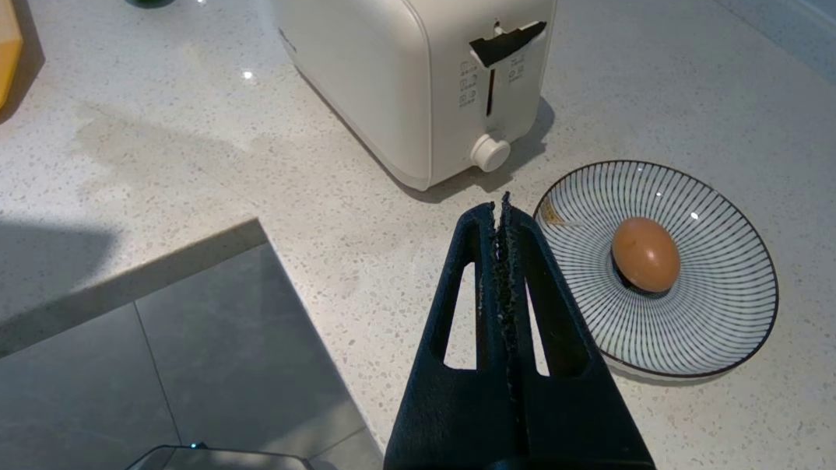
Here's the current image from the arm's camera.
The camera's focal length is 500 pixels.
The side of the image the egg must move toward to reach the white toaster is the left.
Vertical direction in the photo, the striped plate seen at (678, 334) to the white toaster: up.
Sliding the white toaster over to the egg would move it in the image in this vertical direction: down.
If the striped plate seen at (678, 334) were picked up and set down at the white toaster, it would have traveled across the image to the left.
